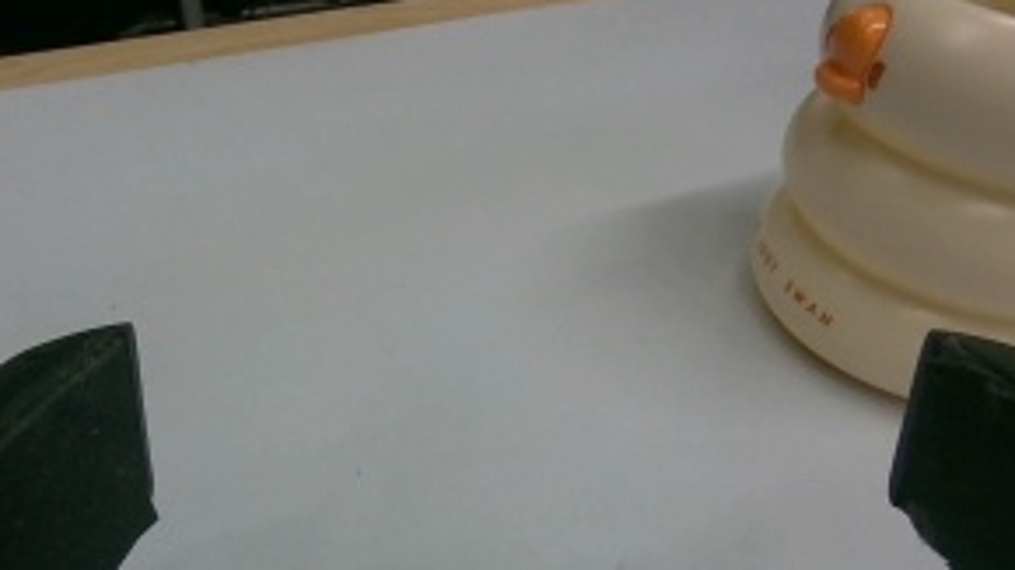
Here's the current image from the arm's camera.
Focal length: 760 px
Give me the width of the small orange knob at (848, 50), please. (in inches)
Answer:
Approximately 0.5 inches.
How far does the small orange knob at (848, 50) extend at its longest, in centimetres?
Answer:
Approximately 2.2 centimetres.
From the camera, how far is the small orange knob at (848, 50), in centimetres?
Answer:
Approximately 17.7 centimetres.
